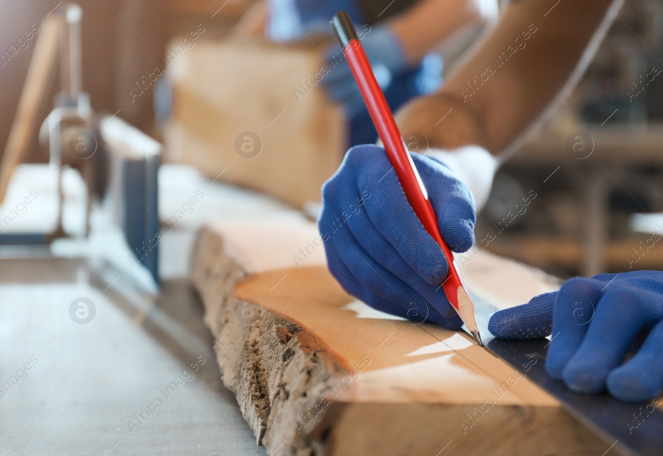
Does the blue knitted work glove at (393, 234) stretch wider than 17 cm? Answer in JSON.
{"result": false}
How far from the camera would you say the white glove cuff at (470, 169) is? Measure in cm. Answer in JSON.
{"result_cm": 55.0}
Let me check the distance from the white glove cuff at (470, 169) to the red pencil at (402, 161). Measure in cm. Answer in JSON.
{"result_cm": 14.4}
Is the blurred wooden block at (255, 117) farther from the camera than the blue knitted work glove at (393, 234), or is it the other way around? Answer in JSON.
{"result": "blurred wooden block"}
